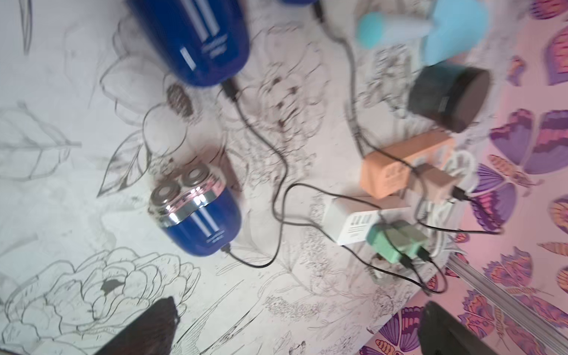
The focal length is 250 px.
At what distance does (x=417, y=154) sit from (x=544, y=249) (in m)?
0.534

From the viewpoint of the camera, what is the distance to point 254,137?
0.220 m

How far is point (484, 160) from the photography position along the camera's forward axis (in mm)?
573

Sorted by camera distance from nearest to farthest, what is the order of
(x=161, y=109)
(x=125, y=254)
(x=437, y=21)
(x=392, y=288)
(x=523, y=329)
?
(x=161, y=109) < (x=125, y=254) < (x=437, y=21) < (x=392, y=288) < (x=523, y=329)

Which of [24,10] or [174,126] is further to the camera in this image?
[174,126]

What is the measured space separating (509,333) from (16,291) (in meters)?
1.009

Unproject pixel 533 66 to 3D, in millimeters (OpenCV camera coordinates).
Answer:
(444, -184, 416)

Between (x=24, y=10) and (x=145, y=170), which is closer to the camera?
(x=24, y=10)

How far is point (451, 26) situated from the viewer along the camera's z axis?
0.265 m

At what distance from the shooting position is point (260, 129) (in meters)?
0.219

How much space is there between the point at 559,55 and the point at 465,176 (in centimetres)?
22.6

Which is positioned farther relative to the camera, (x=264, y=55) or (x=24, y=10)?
(x=264, y=55)

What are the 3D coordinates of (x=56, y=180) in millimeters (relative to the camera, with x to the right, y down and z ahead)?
(-140, 1, 163)

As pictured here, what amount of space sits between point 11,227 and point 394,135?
1.192 feet

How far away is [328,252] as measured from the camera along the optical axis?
373 millimetres

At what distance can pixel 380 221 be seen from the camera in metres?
0.348

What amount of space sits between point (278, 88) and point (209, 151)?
75 millimetres

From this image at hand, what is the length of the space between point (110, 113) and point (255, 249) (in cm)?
18.5

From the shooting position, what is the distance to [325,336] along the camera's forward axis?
0.520 m

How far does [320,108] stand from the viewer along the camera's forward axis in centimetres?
24.2

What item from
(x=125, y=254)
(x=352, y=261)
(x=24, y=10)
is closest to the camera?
(x=24, y=10)

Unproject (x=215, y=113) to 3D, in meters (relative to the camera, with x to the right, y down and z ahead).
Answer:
(-0.051, -0.046, 0.193)

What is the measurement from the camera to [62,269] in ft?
0.620
